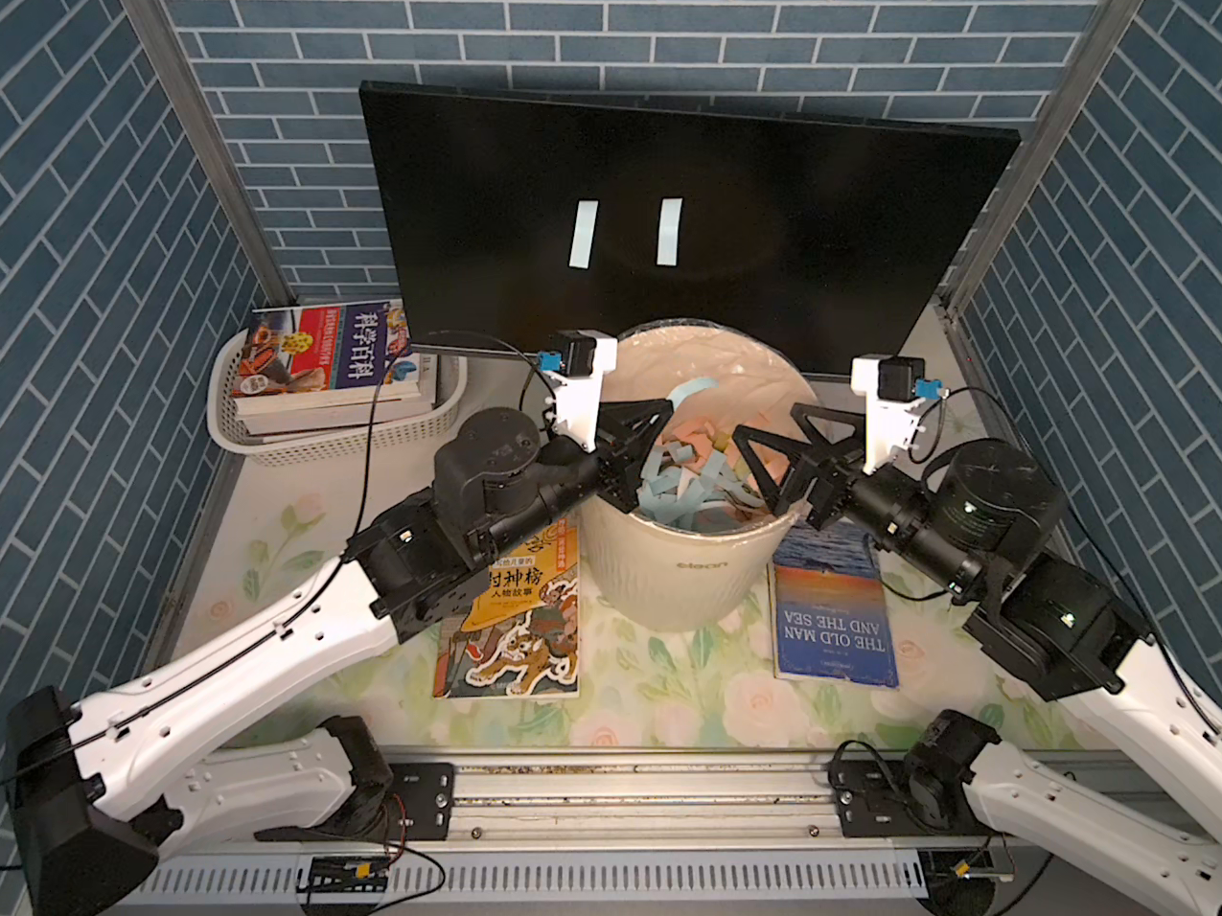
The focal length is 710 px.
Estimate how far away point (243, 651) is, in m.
0.439
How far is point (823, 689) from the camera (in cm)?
83.0
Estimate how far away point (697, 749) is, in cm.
79.8
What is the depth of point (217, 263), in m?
1.056
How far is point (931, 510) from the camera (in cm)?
51.6
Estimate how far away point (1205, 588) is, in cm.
76.6
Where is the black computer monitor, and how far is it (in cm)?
(594, 216), 73.4 cm
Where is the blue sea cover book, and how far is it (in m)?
(830, 621), 0.864 m
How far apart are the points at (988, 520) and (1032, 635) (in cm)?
8.4
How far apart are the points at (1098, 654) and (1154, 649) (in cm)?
4.1
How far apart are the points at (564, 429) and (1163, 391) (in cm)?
72.3
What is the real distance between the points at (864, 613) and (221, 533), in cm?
84.5
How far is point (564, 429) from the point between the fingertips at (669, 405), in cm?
10.3
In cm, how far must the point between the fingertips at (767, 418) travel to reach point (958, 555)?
18.8
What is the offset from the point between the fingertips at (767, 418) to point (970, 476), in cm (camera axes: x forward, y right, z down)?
-16.8, 9.4, 2.5
